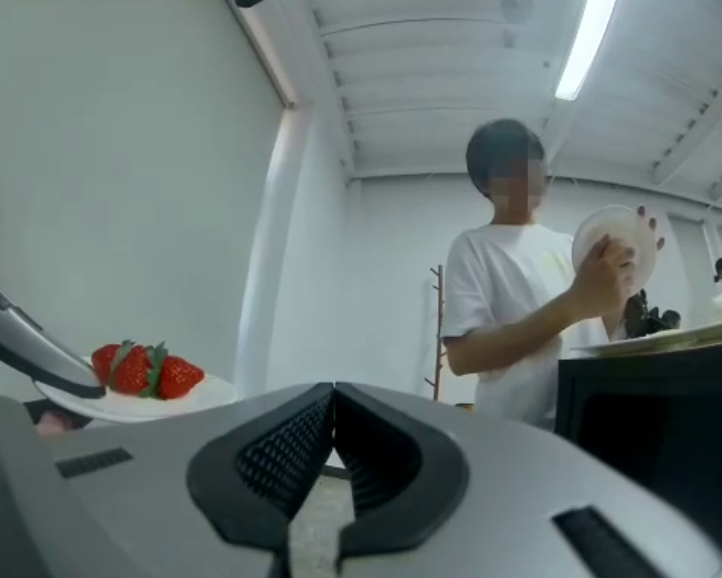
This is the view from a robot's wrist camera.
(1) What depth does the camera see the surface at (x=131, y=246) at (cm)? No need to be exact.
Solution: Approximately 45 centimeters.
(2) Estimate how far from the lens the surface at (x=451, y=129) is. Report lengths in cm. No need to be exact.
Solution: Approximately 178 centimeters.
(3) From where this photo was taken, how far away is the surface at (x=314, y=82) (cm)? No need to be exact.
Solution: Approximately 118 centimeters.
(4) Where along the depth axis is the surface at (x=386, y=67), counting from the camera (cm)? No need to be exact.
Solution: Approximately 126 centimeters.
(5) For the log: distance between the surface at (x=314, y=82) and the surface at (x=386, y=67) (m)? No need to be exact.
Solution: Approximately 0.56 meters.
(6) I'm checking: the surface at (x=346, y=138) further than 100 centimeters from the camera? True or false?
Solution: True.
